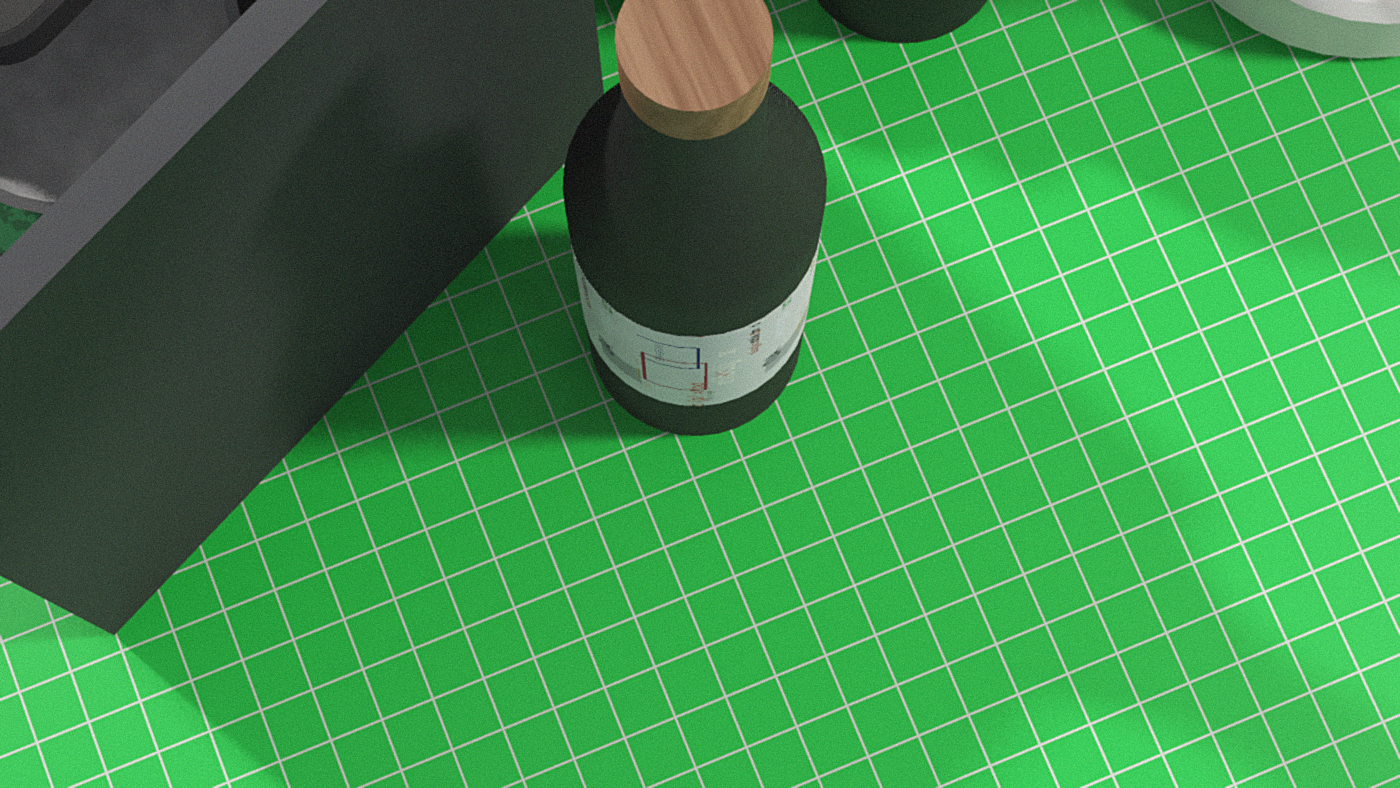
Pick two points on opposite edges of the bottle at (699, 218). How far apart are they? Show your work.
Actual size ≈ 5.7 cm
Endpoints: (567, 218), (822, 218)
Apparent size = 822 − 567 = 255 px
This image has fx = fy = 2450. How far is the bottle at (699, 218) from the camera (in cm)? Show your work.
Distance = focal length × actual size / apparent size = 2450 × 5.7 / 255 = 54.8 cm
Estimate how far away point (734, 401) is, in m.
0.649
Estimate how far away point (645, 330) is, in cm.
57.6
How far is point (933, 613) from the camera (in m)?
0.674
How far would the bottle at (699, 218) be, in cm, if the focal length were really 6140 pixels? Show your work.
Distance = focal length × actual size / apparent size = 6140 × 5.7 / 255 = 137.2 cm
